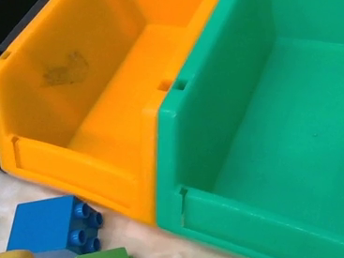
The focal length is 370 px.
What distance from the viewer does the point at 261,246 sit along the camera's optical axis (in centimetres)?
16.6

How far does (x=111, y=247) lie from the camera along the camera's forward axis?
9.19 inches

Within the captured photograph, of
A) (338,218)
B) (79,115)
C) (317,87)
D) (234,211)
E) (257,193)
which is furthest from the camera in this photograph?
(79,115)

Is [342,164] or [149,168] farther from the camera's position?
[342,164]

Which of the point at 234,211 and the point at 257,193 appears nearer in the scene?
the point at 234,211

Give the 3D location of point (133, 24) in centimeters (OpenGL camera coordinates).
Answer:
(-3.2, 8.9, -32.3)

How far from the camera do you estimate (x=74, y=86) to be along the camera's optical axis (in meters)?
0.280

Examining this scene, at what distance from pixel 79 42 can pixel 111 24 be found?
37 millimetres

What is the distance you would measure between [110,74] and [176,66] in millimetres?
133

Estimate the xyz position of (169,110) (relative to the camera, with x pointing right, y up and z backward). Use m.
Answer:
(-0.001, 0.008, -0.169)

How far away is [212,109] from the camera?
7.82 inches

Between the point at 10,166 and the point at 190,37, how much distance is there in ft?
0.469

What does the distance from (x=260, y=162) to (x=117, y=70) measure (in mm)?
150

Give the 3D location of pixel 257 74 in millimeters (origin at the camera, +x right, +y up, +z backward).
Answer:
(60, 38, -253)

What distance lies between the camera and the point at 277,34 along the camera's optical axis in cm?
27.1

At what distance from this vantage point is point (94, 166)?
0.214 m

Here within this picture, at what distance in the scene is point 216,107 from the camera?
0.666 feet

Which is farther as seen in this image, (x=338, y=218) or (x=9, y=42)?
(x=9, y=42)

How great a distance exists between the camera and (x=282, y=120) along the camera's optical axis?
236 mm

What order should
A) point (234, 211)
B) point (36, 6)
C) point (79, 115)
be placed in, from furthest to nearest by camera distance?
point (79, 115), point (36, 6), point (234, 211)

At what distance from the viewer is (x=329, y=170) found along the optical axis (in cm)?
20.8

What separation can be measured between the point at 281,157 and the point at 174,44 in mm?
141
